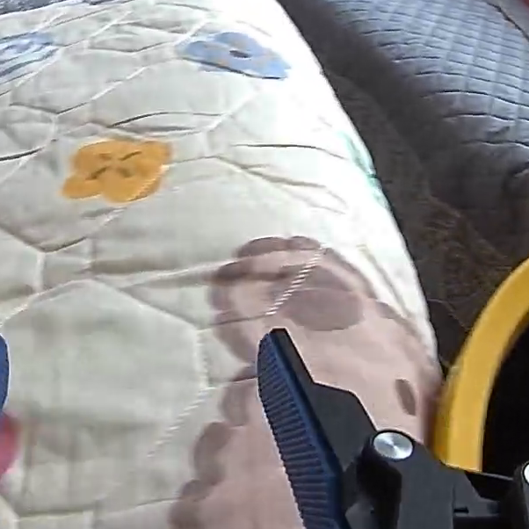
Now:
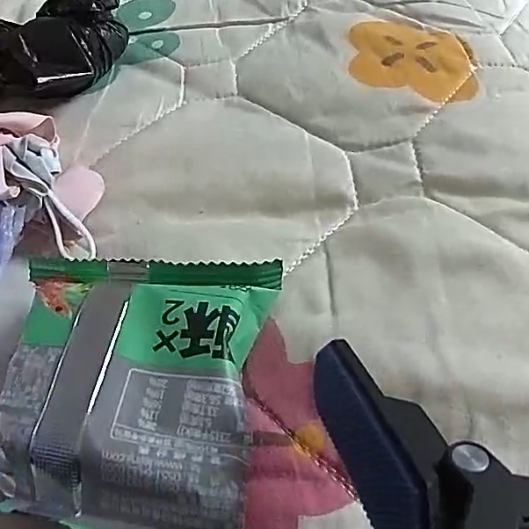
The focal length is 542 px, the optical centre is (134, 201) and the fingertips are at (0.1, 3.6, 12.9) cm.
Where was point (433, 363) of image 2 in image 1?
[50, 399]
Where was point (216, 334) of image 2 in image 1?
out of view
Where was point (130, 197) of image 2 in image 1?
out of view
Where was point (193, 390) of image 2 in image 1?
out of view
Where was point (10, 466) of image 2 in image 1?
out of view
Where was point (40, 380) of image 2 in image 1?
out of view
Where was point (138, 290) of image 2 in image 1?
out of view
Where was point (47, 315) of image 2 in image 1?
out of view
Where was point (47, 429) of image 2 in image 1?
out of view
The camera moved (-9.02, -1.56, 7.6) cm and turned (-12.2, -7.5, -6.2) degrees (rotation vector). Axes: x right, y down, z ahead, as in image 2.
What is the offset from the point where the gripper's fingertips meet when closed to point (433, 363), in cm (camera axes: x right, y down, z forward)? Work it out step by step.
Match in image 1: (50, 399)
Lens distortion: too large to triangulate
Depth ~ 12.5 cm
Right of the camera ~ 8.0 cm
Down from the camera ~ 4.4 cm
From the fingertips = (right, down, depth) - fingertips = (8.0, 4.4, 12.5) - (0.1, 3.6, 12.9) = (7.9, 0.8, -0.4) cm
Between the fingers? no
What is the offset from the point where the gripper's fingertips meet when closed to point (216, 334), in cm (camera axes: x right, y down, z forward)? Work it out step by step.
Match in image 1: out of view, so can't triangulate
Depth ~ 12.8 cm
Right of the camera ~ 2.0 cm
Down from the camera ~ 3.3 cm
From the fingertips = (right, down, depth) - fingertips = (2.0, 3.3, 12.8) - (0.1, 3.6, 12.9) = (1.9, -0.3, -0.1) cm
Between the fingers? yes
